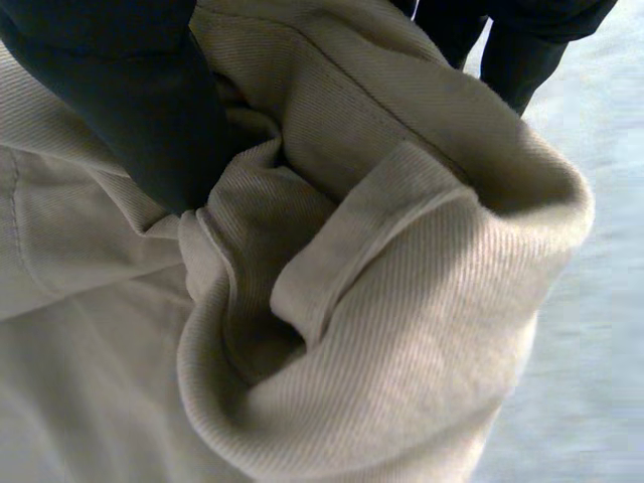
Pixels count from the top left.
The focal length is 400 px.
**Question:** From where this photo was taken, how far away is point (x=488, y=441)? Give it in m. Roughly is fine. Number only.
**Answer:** 0.49

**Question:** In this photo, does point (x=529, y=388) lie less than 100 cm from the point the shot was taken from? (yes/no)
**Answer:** yes

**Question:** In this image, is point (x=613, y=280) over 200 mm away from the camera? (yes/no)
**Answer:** yes

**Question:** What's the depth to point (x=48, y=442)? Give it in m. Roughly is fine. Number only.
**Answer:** 0.36

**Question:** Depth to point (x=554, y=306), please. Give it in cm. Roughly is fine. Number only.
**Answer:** 53

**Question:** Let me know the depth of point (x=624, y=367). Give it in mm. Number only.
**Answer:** 502

